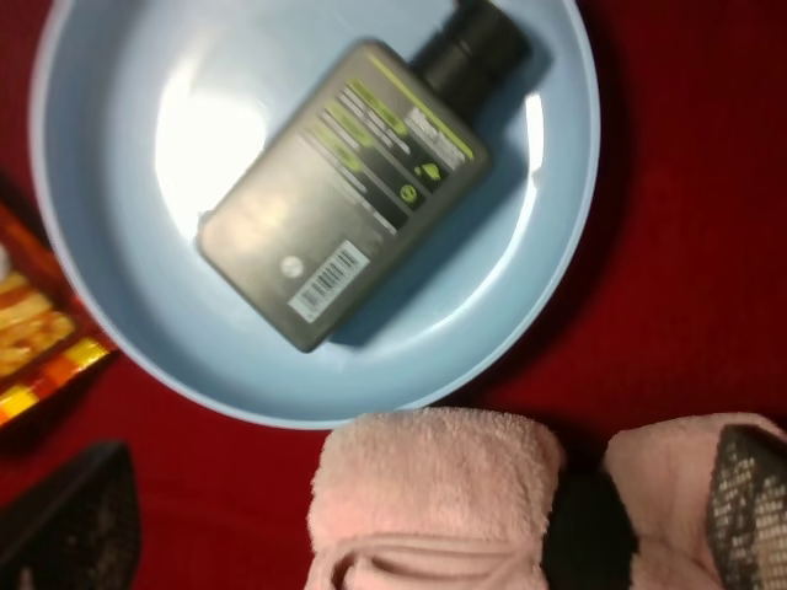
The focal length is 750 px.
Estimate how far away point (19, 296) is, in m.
0.290
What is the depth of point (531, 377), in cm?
29.8
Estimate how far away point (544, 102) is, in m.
0.277
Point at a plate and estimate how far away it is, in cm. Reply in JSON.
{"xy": [517, 283], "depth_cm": 28.4}
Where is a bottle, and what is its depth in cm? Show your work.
Pixel: (351, 184)
Opposite edges: (309, 97), (440, 218)
Span in the image = sqrt((440 - 309)^2 + (218 - 97)^2) = 178 px
True span ≈ 6.1 cm
Distance = focal length * true span / span in the image = 750 * 6.1 / 178 = 25.7 cm
